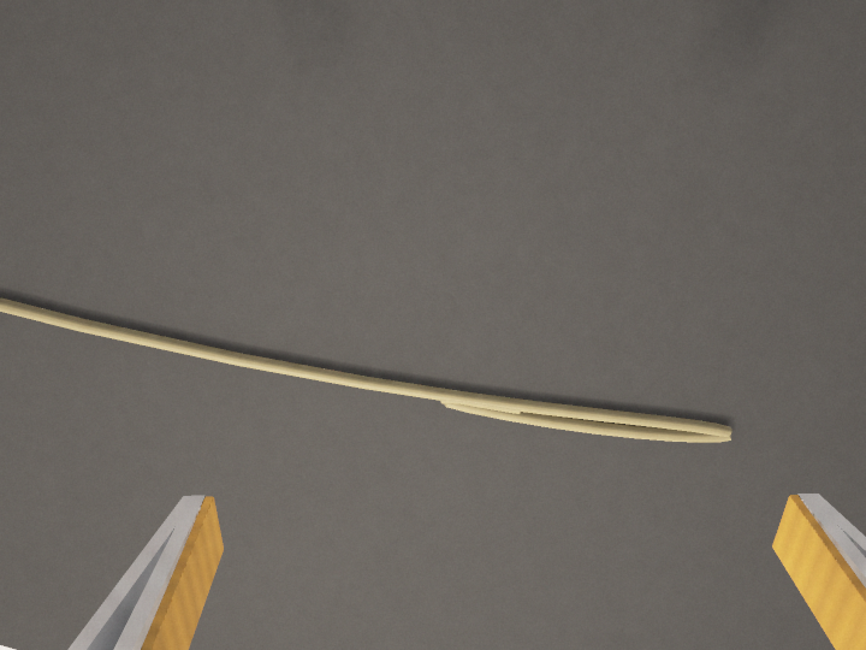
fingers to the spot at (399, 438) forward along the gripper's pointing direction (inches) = 3.2
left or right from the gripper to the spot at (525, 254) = right
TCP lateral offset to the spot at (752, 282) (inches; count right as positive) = +2.7
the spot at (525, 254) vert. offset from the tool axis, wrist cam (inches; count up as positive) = +0.2
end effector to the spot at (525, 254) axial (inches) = 3.1
